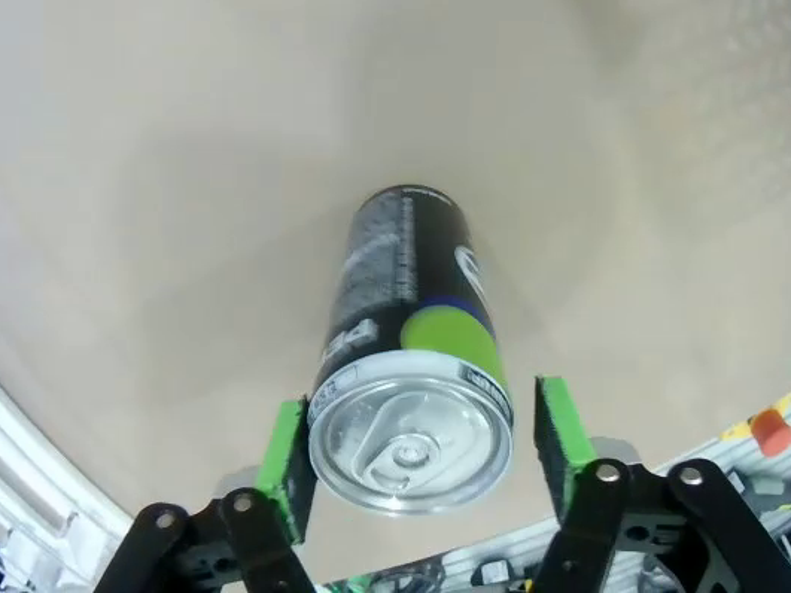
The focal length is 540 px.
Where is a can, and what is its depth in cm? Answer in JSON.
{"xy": [408, 410], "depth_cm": 11.9}
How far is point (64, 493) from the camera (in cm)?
34.6
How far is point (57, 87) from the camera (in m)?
0.220
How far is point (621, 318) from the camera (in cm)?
27.8
